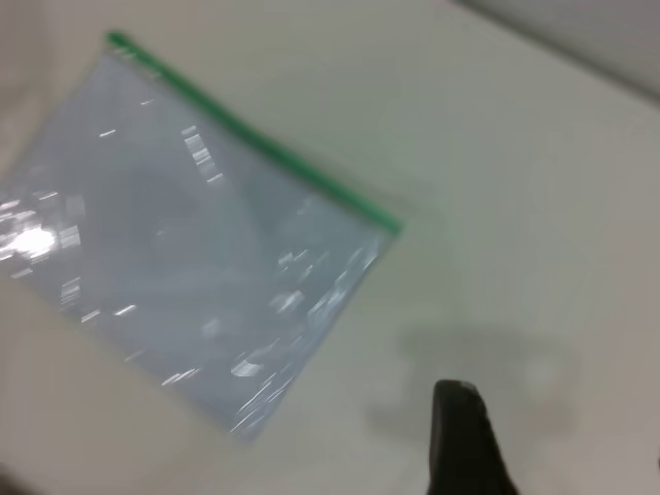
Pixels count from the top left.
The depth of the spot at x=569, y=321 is 54 cm.
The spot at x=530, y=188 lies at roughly 56 cm from the camera.
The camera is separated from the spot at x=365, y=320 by 55 cm.
